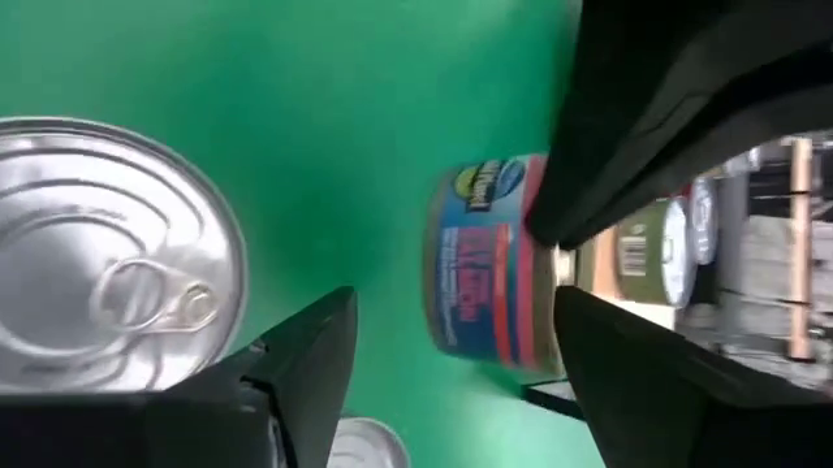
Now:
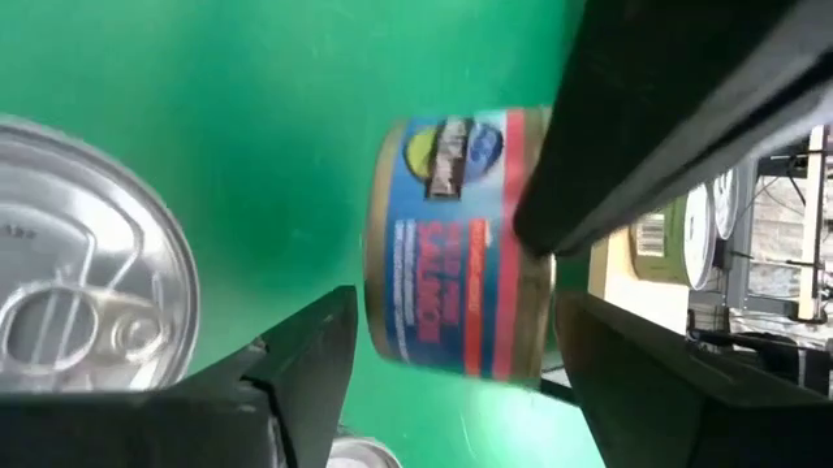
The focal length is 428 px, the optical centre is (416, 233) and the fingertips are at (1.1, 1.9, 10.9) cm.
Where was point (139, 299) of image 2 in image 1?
[199, 275]
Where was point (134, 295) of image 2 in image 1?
[196, 272]
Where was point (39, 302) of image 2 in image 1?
[125, 272]
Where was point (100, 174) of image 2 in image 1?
[175, 172]
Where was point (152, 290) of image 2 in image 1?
[210, 268]
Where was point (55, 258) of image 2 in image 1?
[139, 237]
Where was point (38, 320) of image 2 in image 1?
[123, 287]
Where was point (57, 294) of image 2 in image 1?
[139, 266]
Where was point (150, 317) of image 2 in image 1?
[207, 292]
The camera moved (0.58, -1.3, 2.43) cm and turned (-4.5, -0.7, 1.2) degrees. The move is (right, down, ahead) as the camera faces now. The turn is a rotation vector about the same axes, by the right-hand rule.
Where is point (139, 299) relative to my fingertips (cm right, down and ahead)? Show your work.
In image 1: (199, 275)
Lens distortion: small
Without the rotation = (199, 275) rotated by (4.5, 0.7, -1.2) degrees = (207, 246)
Disparity in x = 207 - 139 = 68 px
Pixels from centre = 207 - 416 = -209 px
Depth = (focal length * move right - pixels from centre * move ahead) / disparity = (428 * 0.58 - (-209) * 2.43) / 68 = (248.24 - (-507.87)) / 68 = 756.11 / 68 = 11.1 cm
Right of the camera = (x - centre x) * depth / focal length = (139 - 416) * 11.1 / 428 = -7.2 cm
Down from the camera = (y - centre y) * depth / focal length = (299 - 233) * 11.1 / 428 = 1.7 cm
From the fingertips = (right, down, depth) - fingertips = (-7.2, 1.7, 11.1) - (1.1, 1.9, 10.9) = (-8.3, -0.2, 0.2) cm
Would the fingertips close on that exact spot? no
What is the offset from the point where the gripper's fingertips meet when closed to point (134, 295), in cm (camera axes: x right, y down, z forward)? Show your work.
In image 1: (196, 272)
Lens distortion: small
Without the rotation = (196, 272) rotated by (4.5, 0.7, -1.2) degrees = (204, 243)
Disparity in x = 204 - 134 = 70 px
Pixels from centre = 204 - 416 = -212 px
Depth = (focal length * move right - pixels from centre * move ahead) / disparity = (428 * 0.58 - (-212) * 2.43) / 70 = (248.24 - (-515.16)) / 70 = 763.4 / 70 = 10.9 cm
Right of the camera = (x - centre x) * depth / focal length = (134 - 416) * 10.9 / 428 = -7.2 cm
Down from the camera = (y - centre y) * depth / focal length = (295 - 233) * 10.9 / 428 = 1.6 cm
From the fingertips = (right, down, depth) - fingertips = (-7.2, 1.6, 10.9) - (1.1, 1.9, 10.9) = (-8.3, -0.3, 0.0) cm
Would the fingertips close on that exact spot? no
